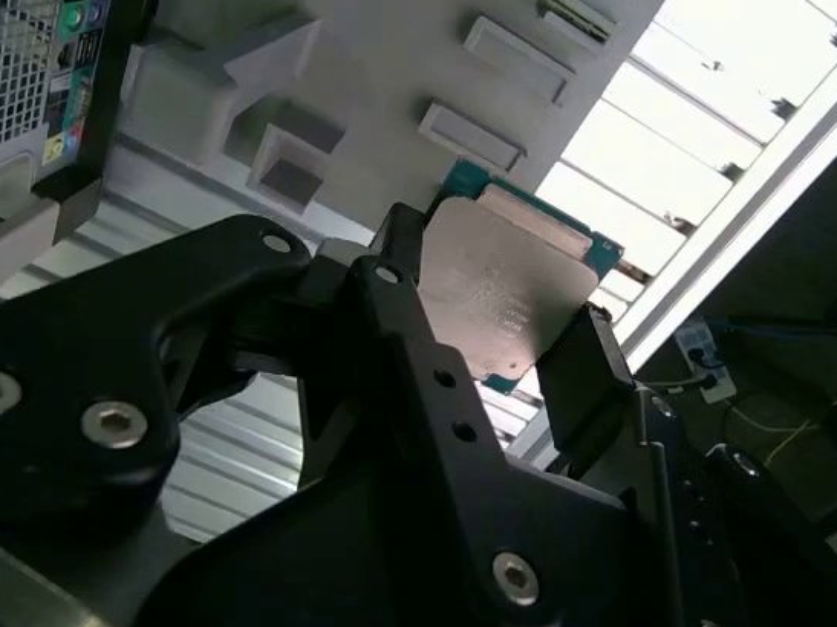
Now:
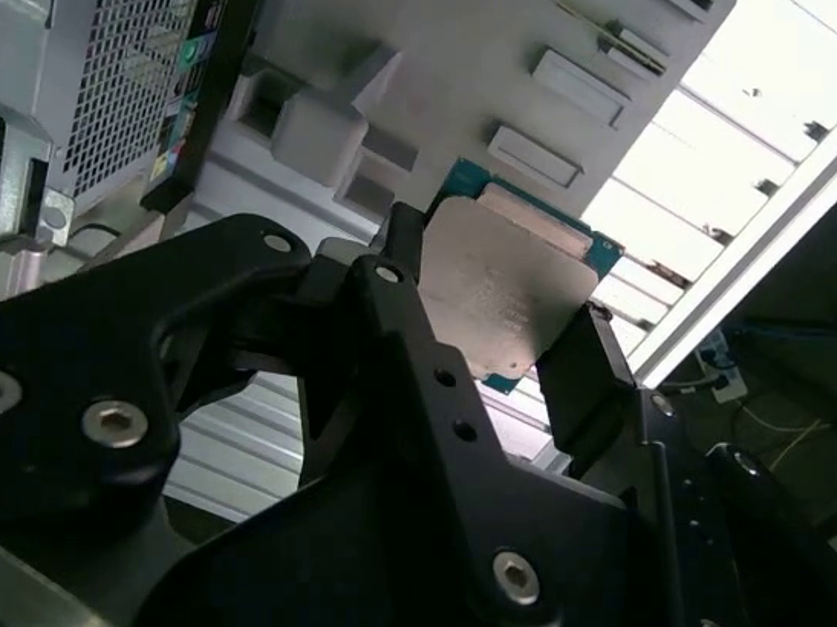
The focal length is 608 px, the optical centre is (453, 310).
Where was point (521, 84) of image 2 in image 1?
[452, 56]
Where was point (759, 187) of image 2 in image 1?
[723, 172]
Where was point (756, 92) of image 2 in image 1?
[717, 65]
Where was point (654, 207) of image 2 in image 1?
[608, 194]
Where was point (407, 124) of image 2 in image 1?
[332, 102]
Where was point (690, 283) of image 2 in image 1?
[651, 278]
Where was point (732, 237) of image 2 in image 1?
[695, 227]
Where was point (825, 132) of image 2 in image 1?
[793, 109]
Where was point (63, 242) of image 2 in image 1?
out of view
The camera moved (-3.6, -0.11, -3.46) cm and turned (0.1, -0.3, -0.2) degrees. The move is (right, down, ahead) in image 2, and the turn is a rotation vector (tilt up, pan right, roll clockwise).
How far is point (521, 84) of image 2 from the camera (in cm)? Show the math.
Same point in image 1: (452, 56)
Lens distortion: small
Corrected for the turn = (452, 56) rotated by (-0.1, 0.3, 0.2) degrees = (456, 57)
Parallax in x = 456 - 521 = -65 px
Pixels from centre = 456 - 453 = 3 px
Depth = (focal length * move right - pixels from centre * move ahead) / parallax = (608 * (-3.6) - 3 * (-3.46)) / (-65) = (-2188.8 - (-10.38)) / (-65) = -2178.42 / (-65) = 33.5 cm
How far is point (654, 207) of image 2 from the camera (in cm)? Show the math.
Same point in image 1: (608, 194)
Lens distortion: small
Corrected for the turn = (608, 194) rotated by (-0.1, 0.3, 0.2) degrees = (612, 195)
Parallax in x = 612 - 654 = -42 px
Pixels from centre = 612 - 453 = 159 px
Depth = (focal length * move right - pixels from centre * move ahead) / parallax = (608 * (-3.6) - 159 * (-3.46)) / (-42) = (-2188.8 - (-550.14)) / (-42) = -1638.66 / (-42) = 39.0 cm
